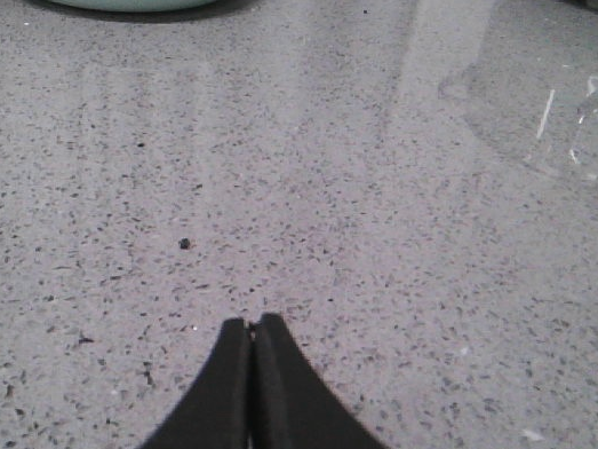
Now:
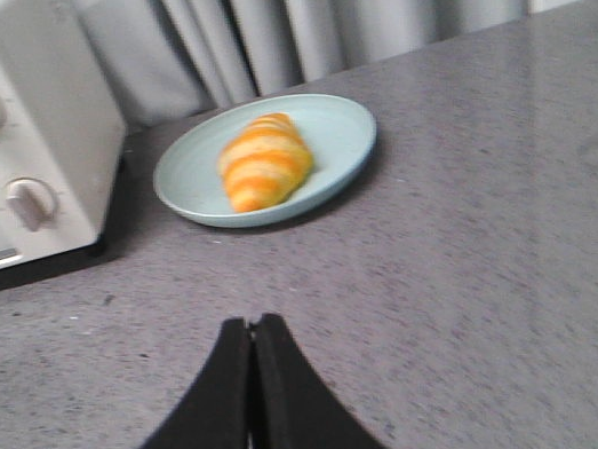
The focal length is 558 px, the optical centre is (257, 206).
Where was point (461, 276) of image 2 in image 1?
[316, 90]
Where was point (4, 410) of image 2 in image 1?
out of view
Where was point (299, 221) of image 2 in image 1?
[149, 20]
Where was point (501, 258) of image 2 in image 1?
[360, 85]
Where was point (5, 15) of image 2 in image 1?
out of view
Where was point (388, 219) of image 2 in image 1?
[251, 37]
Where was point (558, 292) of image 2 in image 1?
[411, 117]
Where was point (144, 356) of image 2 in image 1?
out of view
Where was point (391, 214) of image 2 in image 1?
[256, 35]
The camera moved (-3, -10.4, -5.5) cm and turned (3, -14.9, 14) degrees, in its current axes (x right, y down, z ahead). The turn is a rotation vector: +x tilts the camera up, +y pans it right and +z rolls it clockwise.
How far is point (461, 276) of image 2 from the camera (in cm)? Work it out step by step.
Same point in image 1: (316, 90)
Lens distortion: small
Corrected for the turn = (316, 90) rotated by (-3, 14.9, -14) degrees = (439, 85)
Disparity in y = 85 − 276 = -191 px
Pixels from centre = 85 − 206 = -121 px
Depth = (focal length × move down − pixels from centre × move ahead) / disparity = (558 × (-10.4) − (-121) × (-5.5)) / (-191) = (-5803.2 − 665.5) / (-191) = -6468.7 / (-191) = 33.9 cm
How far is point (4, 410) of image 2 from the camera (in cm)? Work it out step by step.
Same point in image 1: out of view, so can't triangulate
Depth ≈ 35.5 cm
